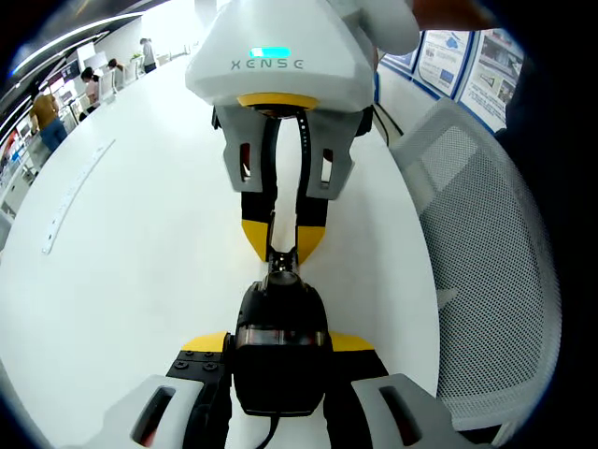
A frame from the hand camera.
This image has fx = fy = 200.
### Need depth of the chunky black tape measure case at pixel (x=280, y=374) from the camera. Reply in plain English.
From the viewpoint of this photo, the chunky black tape measure case at pixel (x=280, y=374) is 6.7 cm away.

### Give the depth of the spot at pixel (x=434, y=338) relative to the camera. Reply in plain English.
Seen from the camera, the spot at pixel (x=434, y=338) lies at a depth of 14.8 cm.

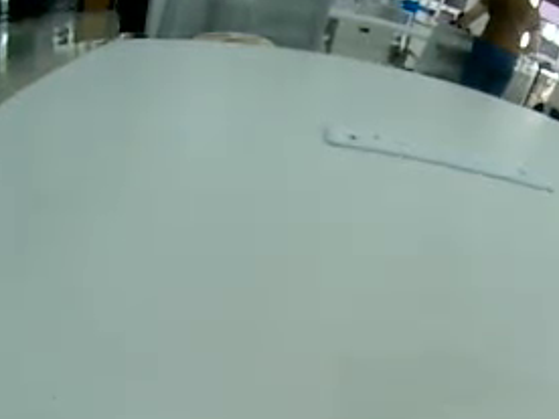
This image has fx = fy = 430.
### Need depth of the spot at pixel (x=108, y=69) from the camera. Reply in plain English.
From the viewpoint of this photo, the spot at pixel (x=108, y=69) is 66.2 cm away.

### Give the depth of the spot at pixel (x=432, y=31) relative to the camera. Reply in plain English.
Seen from the camera, the spot at pixel (x=432, y=31) lies at a depth of 297.2 cm.

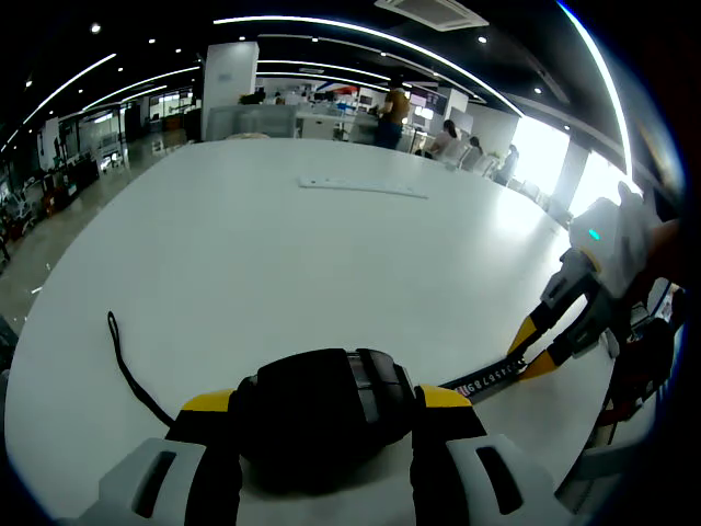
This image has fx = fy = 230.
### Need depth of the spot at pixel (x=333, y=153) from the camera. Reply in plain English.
From the viewpoint of this photo, the spot at pixel (x=333, y=153) is 68.7 cm away.

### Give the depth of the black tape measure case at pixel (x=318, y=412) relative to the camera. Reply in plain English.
Seen from the camera, the black tape measure case at pixel (x=318, y=412) lies at a depth of 6.7 cm.

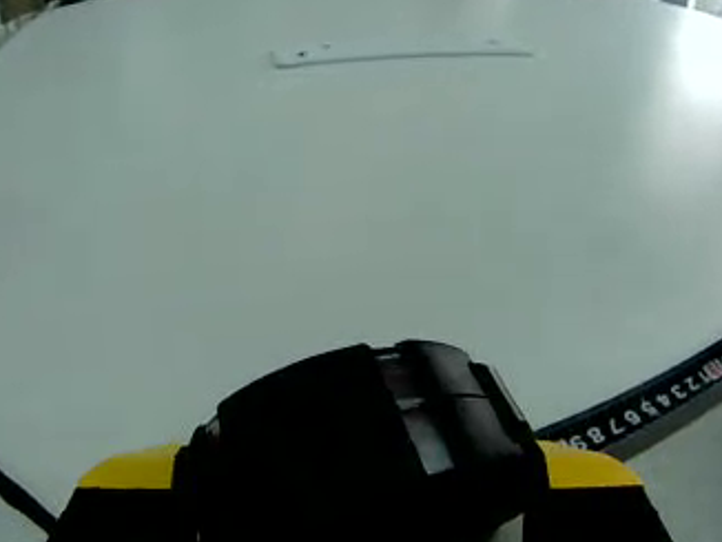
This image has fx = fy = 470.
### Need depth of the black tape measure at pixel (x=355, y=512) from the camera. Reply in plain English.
From the viewpoint of this photo, the black tape measure at pixel (x=355, y=512) is 7.2 cm away.

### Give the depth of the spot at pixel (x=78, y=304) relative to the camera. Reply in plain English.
Seen from the camera, the spot at pixel (x=78, y=304) lies at a depth of 20.4 cm.

